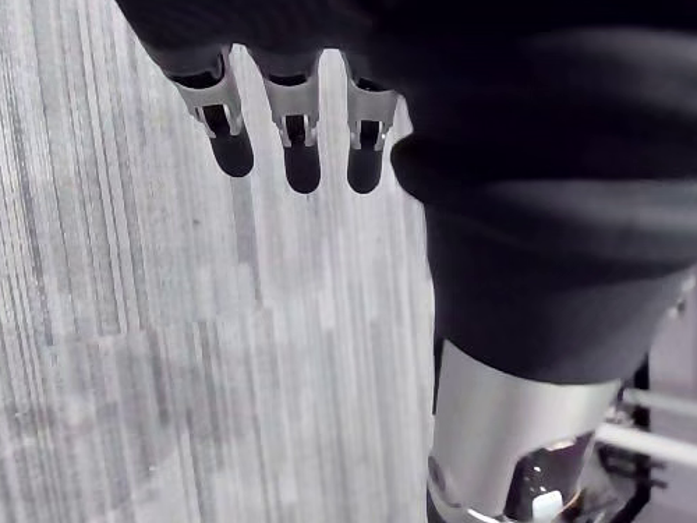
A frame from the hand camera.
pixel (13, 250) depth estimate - 511 millimetres
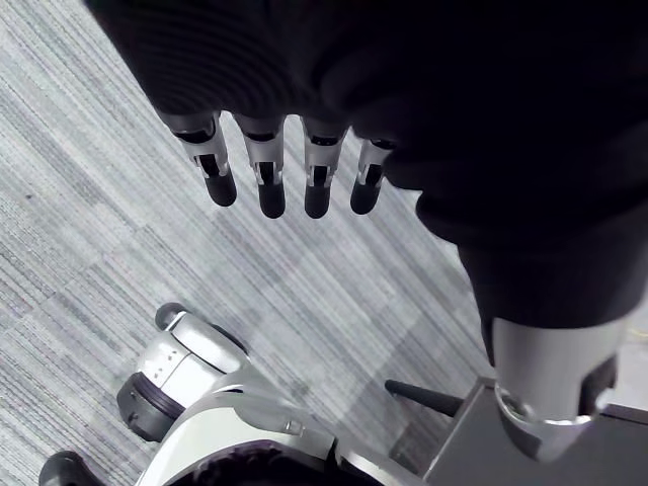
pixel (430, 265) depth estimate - 816 millimetres
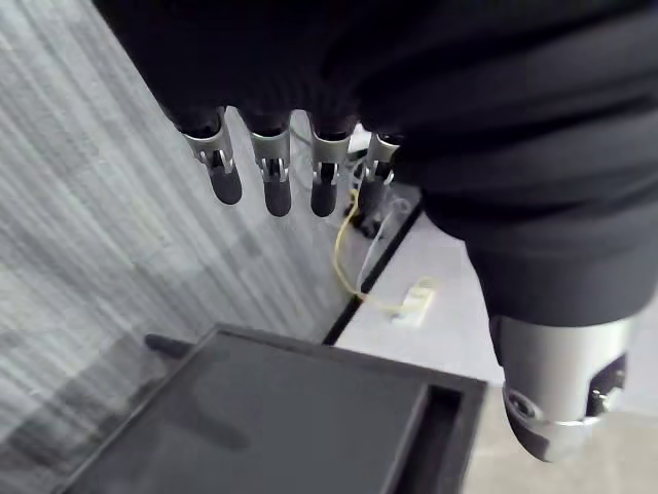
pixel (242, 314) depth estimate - 802 millimetres
